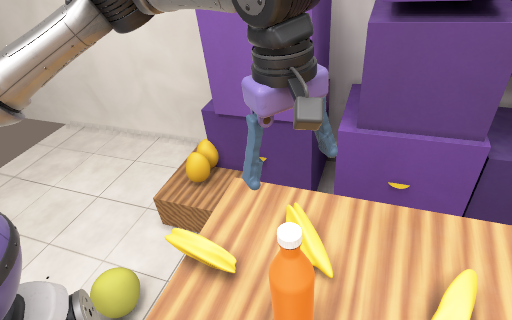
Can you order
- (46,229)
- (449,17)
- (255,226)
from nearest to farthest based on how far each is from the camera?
1. (255,226)
2. (449,17)
3. (46,229)

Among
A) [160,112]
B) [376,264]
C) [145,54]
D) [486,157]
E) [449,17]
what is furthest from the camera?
[160,112]

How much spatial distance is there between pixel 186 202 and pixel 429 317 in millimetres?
1399

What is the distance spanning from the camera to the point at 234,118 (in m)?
1.745

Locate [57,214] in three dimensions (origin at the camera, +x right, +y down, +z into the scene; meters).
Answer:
(-1.308, 0.359, 2.138)

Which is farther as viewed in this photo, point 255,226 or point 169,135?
point 169,135

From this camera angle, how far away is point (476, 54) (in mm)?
1187

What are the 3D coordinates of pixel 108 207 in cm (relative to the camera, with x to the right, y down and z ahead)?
(-97.5, 31.4, 214.6)

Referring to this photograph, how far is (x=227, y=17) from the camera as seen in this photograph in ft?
4.577

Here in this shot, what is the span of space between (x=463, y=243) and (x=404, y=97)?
32.60 inches

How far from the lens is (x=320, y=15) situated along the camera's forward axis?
1420 mm

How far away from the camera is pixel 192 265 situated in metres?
0.716

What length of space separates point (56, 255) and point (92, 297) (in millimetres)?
578

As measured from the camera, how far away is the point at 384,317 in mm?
589

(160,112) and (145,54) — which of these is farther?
(160,112)

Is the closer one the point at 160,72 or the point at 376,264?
the point at 376,264

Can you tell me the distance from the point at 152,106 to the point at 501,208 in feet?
7.719

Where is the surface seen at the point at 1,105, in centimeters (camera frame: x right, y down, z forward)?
(-36.3, -7.8, 46.2)

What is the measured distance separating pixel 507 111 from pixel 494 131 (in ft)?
0.764

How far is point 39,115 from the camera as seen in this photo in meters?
3.223

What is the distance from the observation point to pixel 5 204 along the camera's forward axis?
7.444 ft

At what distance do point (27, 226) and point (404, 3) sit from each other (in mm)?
2471

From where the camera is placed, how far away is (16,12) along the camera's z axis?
8.234 ft
